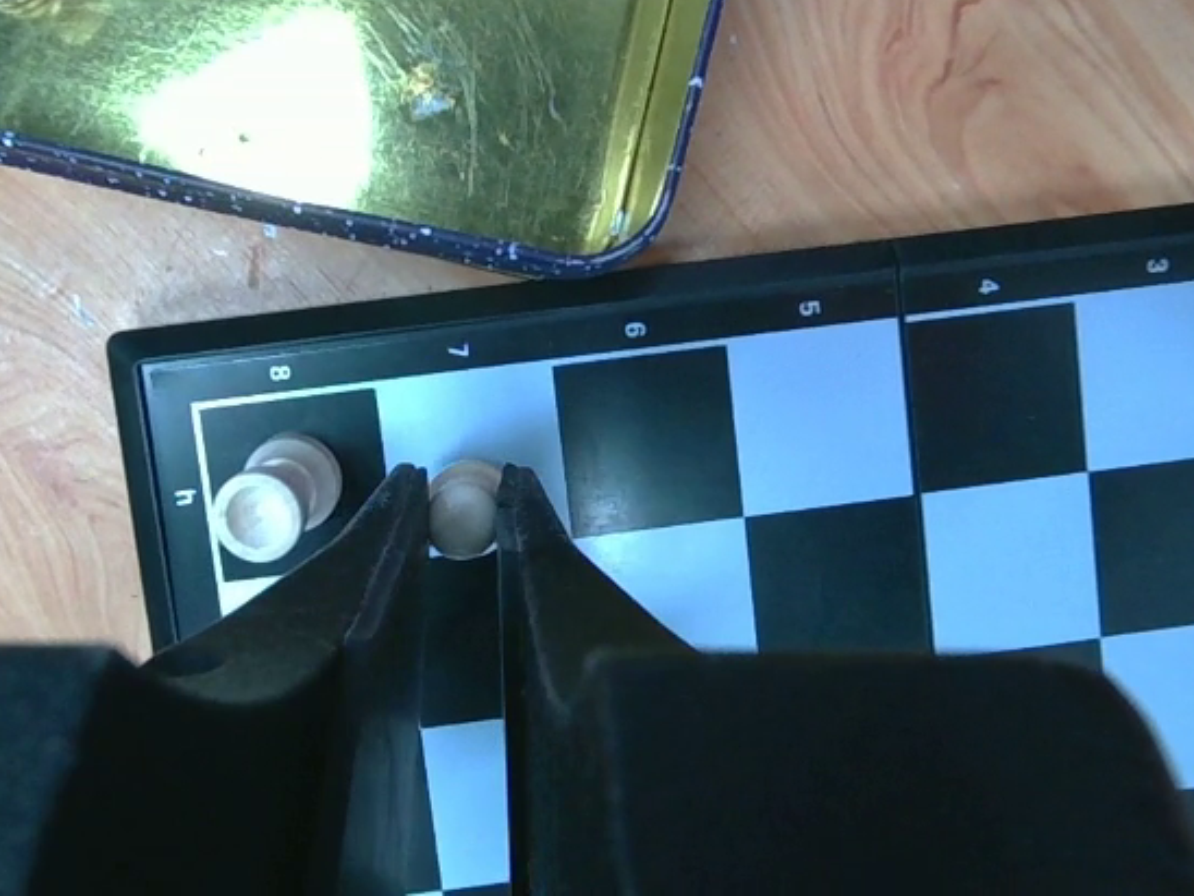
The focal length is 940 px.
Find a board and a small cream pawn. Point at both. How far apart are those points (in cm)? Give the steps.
Board: at (977, 439), depth ≈ 17.1 cm
Small cream pawn: at (277, 502), depth ≈ 13.7 cm
Offset in the image plane ≈ 12.0 cm
Depth offset = 17.1 − 13.7 = 3.4 cm
Straight-line distance = √(offset in the image plane² + depth offset²) = √(12.0² + 3.4²) = 12.5 cm
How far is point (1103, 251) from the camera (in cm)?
17.0
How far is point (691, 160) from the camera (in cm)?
18.2
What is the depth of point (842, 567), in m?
0.172
